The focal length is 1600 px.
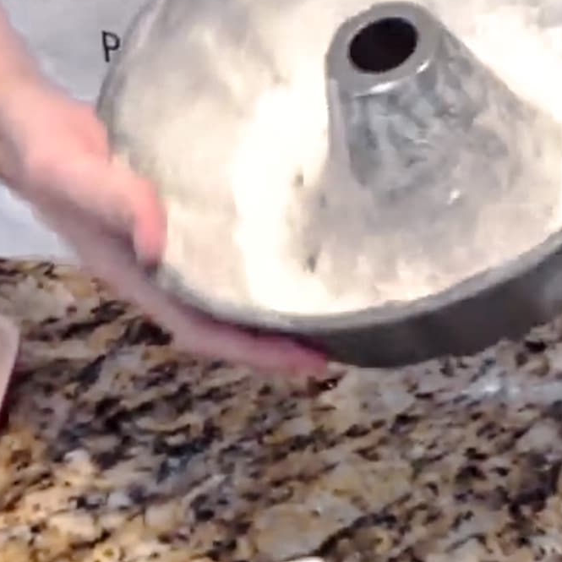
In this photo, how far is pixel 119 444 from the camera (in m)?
0.63

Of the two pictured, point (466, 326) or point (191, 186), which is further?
point (191, 186)

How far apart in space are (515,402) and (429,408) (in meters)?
0.03

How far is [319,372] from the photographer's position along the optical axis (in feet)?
1.92

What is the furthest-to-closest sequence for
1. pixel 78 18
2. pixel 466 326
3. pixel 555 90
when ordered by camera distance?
pixel 78 18 > pixel 555 90 > pixel 466 326

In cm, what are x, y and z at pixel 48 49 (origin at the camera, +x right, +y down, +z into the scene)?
(-12, -12, 81)

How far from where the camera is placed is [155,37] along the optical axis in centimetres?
58

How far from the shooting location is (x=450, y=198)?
1.76ft

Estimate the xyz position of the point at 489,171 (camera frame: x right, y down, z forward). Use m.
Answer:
(0.07, -0.04, 0.54)

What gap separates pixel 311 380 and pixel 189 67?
0.15m

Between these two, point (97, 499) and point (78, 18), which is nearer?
point (97, 499)

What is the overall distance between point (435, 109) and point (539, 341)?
169mm

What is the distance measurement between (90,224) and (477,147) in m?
0.13

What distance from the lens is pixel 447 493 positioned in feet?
1.95

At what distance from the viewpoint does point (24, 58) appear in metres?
0.61

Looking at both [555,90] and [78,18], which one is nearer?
[555,90]

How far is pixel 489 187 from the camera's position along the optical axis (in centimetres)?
54

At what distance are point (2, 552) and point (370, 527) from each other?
13 centimetres

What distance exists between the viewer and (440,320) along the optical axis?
464 mm

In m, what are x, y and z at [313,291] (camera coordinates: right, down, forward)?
(0.01, 0.00, 0.54)

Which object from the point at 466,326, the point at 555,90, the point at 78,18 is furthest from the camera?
the point at 78,18

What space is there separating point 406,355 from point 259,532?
13 centimetres

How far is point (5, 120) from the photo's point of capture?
56 centimetres
